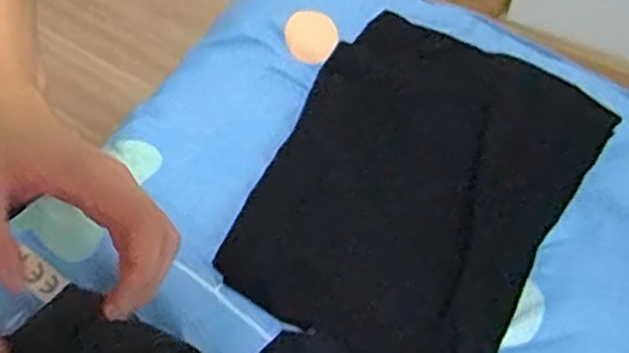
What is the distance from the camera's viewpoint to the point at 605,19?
1328 millimetres

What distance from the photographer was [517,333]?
611 mm

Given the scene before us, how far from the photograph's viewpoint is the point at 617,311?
2.026 ft

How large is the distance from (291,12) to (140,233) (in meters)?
0.491

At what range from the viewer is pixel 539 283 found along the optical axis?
0.637m

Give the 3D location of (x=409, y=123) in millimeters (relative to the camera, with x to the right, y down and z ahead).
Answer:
(90, -54, 690)

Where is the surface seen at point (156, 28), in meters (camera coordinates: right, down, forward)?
(-0.359, -0.334, 1.468)

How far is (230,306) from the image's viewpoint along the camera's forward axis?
24.04 inches

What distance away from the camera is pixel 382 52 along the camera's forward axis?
0.717 meters

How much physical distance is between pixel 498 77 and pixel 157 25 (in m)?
0.969

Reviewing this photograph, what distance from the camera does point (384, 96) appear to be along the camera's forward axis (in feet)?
2.301

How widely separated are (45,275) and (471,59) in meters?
0.471

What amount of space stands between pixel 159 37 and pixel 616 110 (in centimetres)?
100.6

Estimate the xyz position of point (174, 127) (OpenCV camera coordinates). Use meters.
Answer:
(-0.146, -0.051, 0.678)

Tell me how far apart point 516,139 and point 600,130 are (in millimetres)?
74

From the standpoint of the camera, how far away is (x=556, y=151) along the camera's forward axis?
676 millimetres

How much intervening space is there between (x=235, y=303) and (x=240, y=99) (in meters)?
0.219

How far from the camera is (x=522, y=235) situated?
2.140ft
